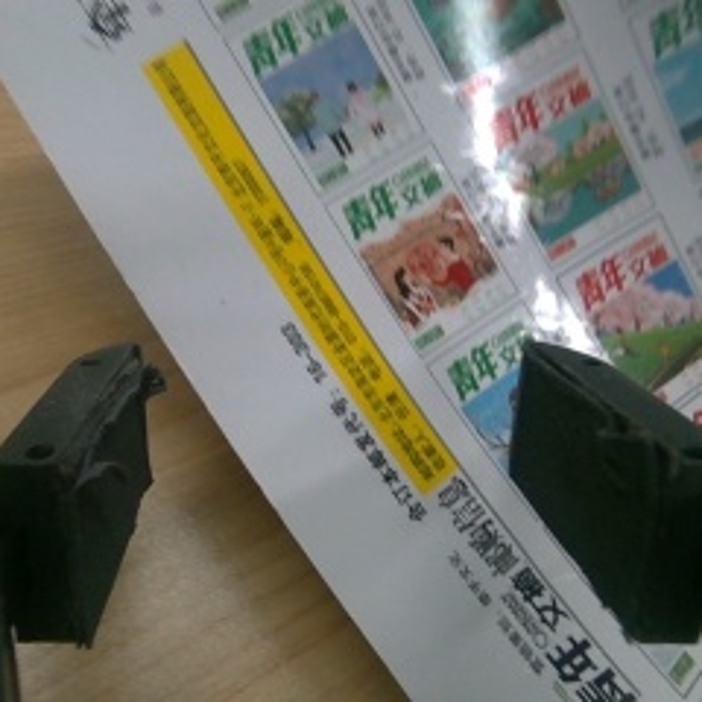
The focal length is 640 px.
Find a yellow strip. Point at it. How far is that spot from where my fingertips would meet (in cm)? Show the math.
Where the fingertips would meet: pixel (318, 393), depth ≈ 11.4 cm
Yellow strip: pixel (288, 264), depth ≈ 10.3 cm
Forward = object depth - fingertip depth = 10.3 - 11.4 = -1.1 cm
Right of the fingertips ≈ -0.6 cm
Down from the fingertips ≈ -2.2 cm
Distance = √(forward² + right² + down²) = √((-1.1)² + (-0.6)² + (-2.2)²) = 2.5 cm
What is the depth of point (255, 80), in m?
0.121
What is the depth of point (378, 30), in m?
0.122
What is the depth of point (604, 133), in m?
0.129
